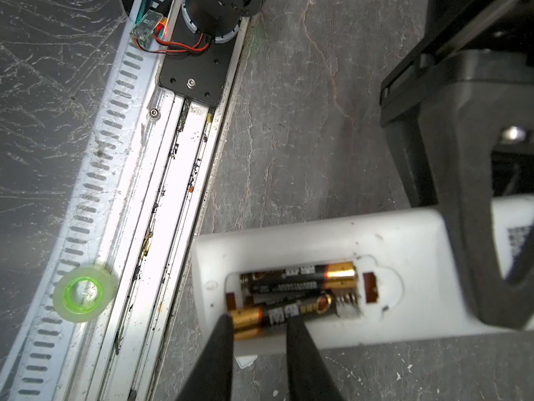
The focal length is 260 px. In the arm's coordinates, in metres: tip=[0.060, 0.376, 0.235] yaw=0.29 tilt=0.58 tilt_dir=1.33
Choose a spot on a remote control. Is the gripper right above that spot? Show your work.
Remote control: at (347, 240)
Where the gripper would land: (255, 323)
Error right in the image ≈ 0.036 m
Error up in the image ≈ 0.029 m
Image right, in the arm's axes = (cos(yaw), sin(yaw)) = (cos(0.29), sin(0.29)) = (0.958, 0.286)
Image up, in the arm's axes = (-sin(yaw), cos(yaw)) = (-0.286, 0.958)
Move = error right × image right + error up × image up = 0.036 × (0.958, 0.286) + 0.029 × (-0.286, 0.958) = (0.026, 0.038) m
Goal = tip + move = (0.060, 0.376) + (0.026, 0.038) = (0.086, 0.414) m
Length of the move = √(0.026² + 0.038²) = 0.046 m
Lined up (within 0.02 m)? 0.046 ≥ 0.02, so no
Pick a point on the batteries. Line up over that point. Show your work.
Batteries: at (301, 275)
Where the gripper would land: (255, 323)
Error right in the image ≈ 0.019 m
Error up in the image ≈ 0.015 m
Image right, in the arm's axes = (cos(yaw), sin(yaw)) = (cos(0.29), sin(0.29)) = (0.958, 0.286)
Image up, in the arm's axes = (-sin(yaw), cos(yaw)) = (-0.286, 0.958)
Move = error right × image right + error up × image up = 0.019 × (0.958, 0.286) + 0.015 × (-0.286, 0.958) = (0.014, 0.020) m
Goal = tip + move = (0.060, 0.376) + (0.014, 0.020) = (0.074, 0.396) m
Length of the move = √(0.014² + 0.020²) = 0.024 m
Lined up before moving (within 0.02 m)? 0.024 ≥ 0.02, so no
